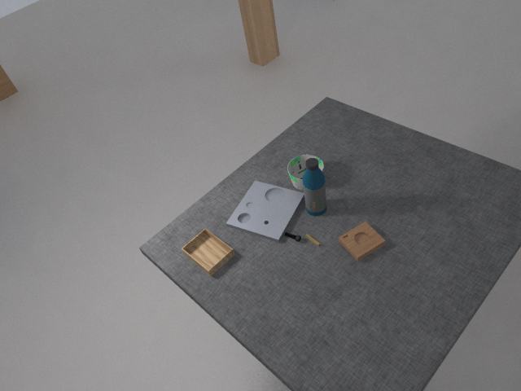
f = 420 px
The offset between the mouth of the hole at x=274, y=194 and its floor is 0.006 m.
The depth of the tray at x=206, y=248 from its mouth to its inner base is 0.021 m.
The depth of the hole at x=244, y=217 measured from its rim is 0.010 m.
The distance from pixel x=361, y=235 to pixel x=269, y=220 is 0.231 m.
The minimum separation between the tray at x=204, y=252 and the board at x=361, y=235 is 0.251 m.
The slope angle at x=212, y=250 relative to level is 0 deg.
